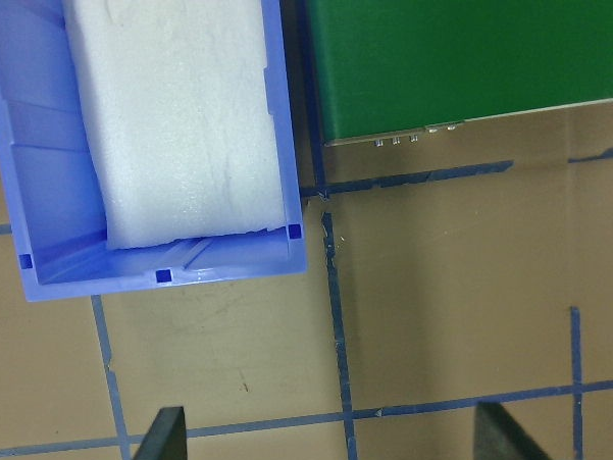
In the wrist camera image, what side-to-side and up-down translation aligns the tool tip with the white foam?
Left by 11.4 cm and up by 17.6 cm.
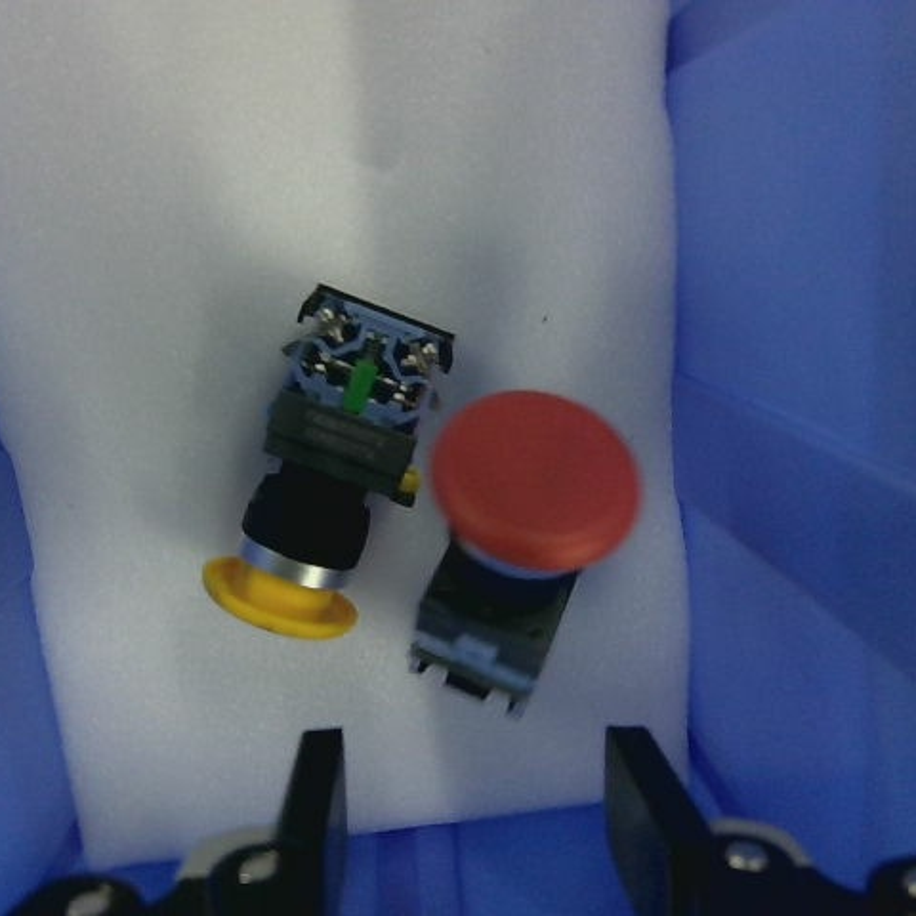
In the wrist camera image, what side-to-side and up-down translation aligns the tool tip with the red-capped button?
Right by 1.6 cm and up by 4.8 cm.
